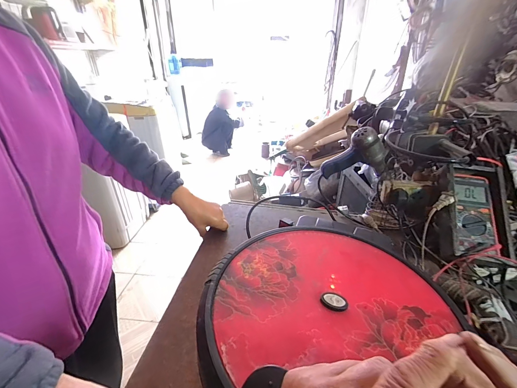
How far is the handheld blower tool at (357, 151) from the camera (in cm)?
62.3
